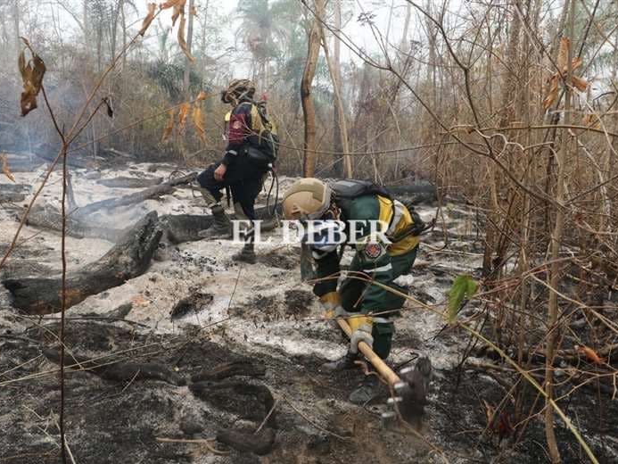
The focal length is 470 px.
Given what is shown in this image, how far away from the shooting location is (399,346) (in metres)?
3.09

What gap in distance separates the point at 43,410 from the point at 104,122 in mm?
9452

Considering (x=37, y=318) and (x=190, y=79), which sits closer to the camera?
(x=37, y=318)

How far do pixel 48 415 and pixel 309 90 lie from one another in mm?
4182

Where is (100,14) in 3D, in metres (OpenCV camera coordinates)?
(-4.98, -5.19, 11.13)

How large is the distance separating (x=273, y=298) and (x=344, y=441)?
1.71 metres

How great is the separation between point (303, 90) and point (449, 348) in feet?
11.2

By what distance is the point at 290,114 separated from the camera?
11.3m

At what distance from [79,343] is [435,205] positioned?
20.4 feet

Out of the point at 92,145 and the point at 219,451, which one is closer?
the point at 219,451

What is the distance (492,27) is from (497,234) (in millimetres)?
1422

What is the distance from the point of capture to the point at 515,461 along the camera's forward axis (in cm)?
202

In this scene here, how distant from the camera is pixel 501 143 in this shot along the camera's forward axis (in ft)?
8.29

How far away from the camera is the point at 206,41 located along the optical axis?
897 inches

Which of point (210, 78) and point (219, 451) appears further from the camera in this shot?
point (210, 78)

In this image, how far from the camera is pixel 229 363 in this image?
2571mm

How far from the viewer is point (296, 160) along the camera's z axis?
10.3 meters

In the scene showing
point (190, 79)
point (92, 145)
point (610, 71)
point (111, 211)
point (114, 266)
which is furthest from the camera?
point (190, 79)

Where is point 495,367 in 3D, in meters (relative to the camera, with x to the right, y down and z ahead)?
(1.05, 0.76, 2.62)

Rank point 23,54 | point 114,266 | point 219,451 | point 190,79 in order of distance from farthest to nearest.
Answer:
point 190,79
point 114,266
point 219,451
point 23,54

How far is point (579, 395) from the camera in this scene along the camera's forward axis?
99.9 inches

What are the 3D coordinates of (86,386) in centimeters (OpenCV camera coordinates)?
(-113, 79, 237)

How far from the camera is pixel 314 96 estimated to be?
13.8 m
